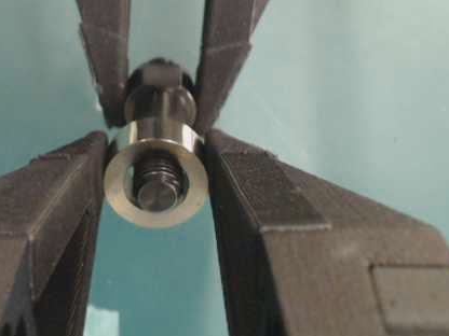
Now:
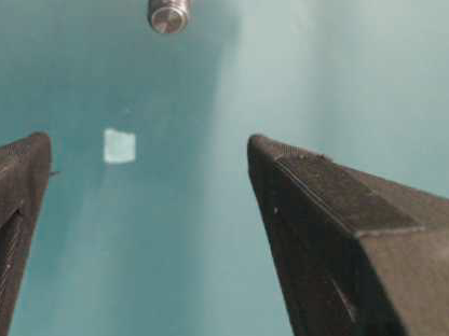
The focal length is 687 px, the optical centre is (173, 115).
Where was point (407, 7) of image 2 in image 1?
[417, 149]
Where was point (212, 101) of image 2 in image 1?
[205, 260]
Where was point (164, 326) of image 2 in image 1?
out of view
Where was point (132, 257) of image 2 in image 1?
out of view
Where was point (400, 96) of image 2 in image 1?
hidden
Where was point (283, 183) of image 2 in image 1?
on the gripper
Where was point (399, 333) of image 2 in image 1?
on the gripper
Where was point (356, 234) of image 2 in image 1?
on the gripper
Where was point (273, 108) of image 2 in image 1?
hidden
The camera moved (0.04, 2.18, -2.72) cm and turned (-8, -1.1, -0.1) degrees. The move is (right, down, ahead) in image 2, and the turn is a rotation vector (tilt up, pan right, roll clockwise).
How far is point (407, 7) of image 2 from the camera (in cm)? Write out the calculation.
Same point in image 1: (417, 149)
Lens distortion: small
Corrected for the turn = (417, 149) rotated by (8, 1.1, 0.1) degrees = (433, 53)
Disparity in y = 53 - 7 = 46 px
Pixels from centre = 53 - 115 = -62 px
Depth = (focal length * move down - pixels from centre * move ahead) / disparity = (687 * 2.18 - (-62) * (-2.72)) / 46 = (1497.66 - 168.64) / 46 = 1329.02 / 46 = 28.9 cm
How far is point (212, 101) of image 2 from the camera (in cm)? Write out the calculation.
Same point in image 1: (205, 260)
Lens distortion: small
Corrected for the turn = (205, 260) rotated by (8, 1.1, 0.1) degrees = (217, 162)
Disparity in y = 162 - 101 = 61 px
Pixels from centre = 162 - 115 = 47 px
Depth = (focal length * move down - pixels from centre * move ahead) / disparity = (687 * 2.18 - 47 * (-2.72)) / 61 = (1497.66 - (-127.84)) / 61 = 1625.5 / 61 = 26.6 cm
